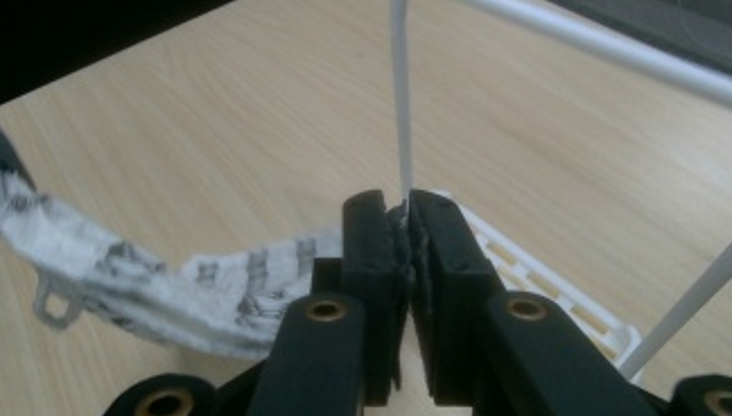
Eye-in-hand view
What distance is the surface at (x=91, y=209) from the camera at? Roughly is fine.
It's about 37 cm away.
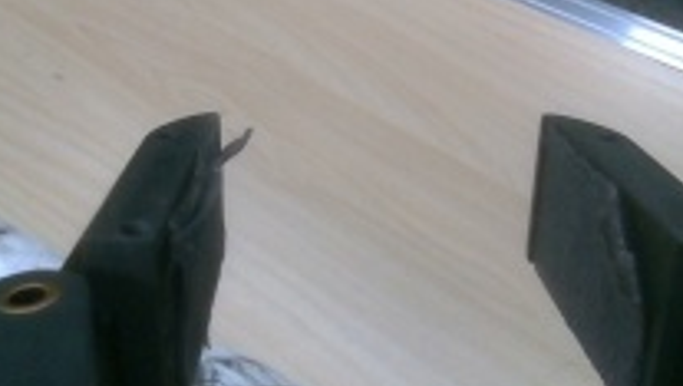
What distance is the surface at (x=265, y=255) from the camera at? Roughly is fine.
It's about 36 cm away.
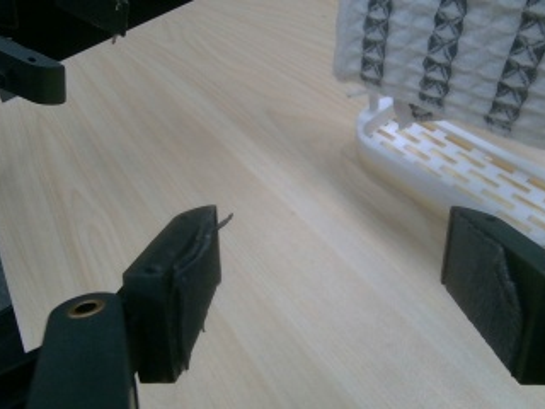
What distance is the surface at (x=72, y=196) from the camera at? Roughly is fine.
It's about 32 cm away.
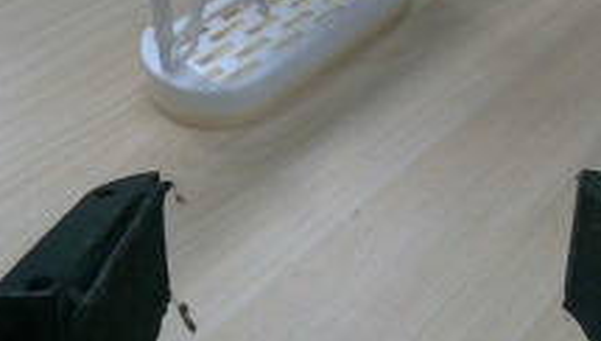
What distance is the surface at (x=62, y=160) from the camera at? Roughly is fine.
It's about 26 cm away.
